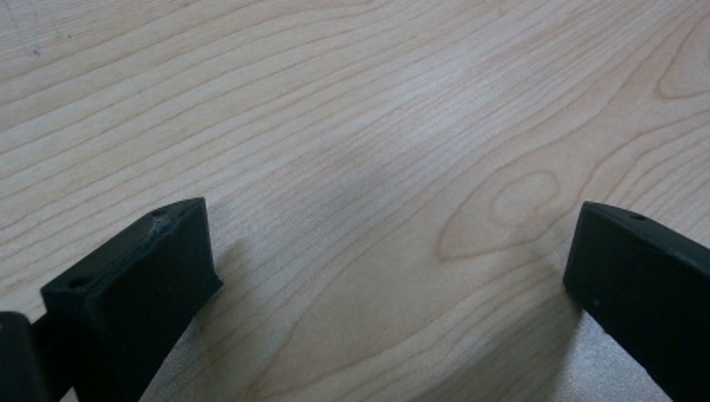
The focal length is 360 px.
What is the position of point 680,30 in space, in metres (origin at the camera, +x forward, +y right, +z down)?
(0.136, 0.122, -0.064)

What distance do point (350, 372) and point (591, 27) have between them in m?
0.149

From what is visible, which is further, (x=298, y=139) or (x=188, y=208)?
(x=298, y=139)

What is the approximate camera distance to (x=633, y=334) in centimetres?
6.9

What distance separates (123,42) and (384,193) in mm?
113

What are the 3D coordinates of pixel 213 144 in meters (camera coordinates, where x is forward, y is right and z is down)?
(0.115, -0.045, -0.018)

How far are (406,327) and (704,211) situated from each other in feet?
0.308

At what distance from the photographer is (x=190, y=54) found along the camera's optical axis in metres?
0.131

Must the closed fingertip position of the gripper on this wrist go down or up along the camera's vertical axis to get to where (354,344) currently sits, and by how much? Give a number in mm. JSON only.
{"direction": "down", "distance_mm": 28}

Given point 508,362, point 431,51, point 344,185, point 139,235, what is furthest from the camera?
point 431,51

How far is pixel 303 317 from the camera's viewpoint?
9.3 centimetres

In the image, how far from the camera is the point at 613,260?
0.237 ft

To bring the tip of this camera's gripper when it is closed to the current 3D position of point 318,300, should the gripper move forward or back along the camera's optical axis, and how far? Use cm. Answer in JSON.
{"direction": "back", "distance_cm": 1.9}

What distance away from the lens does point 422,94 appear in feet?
0.403

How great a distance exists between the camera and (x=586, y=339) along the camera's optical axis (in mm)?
90

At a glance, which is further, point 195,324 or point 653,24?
point 653,24

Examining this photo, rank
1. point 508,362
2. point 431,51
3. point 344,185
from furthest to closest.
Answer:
1. point 431,51
2. point 344,185
3. point 508,362

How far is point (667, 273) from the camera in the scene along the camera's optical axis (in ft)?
0.203

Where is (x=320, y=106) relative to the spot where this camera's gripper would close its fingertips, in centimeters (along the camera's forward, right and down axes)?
(0.7, -2.1, -3.9)

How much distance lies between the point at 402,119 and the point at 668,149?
0.084 m

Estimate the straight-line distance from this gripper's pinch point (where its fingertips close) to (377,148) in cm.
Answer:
2.4

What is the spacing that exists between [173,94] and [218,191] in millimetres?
42

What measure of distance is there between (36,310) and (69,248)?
0.017m

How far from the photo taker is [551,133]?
116 millimetres

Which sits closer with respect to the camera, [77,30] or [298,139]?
[298,139]

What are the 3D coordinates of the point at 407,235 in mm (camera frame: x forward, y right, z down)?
(102, 15, 9)

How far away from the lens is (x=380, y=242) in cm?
10.1
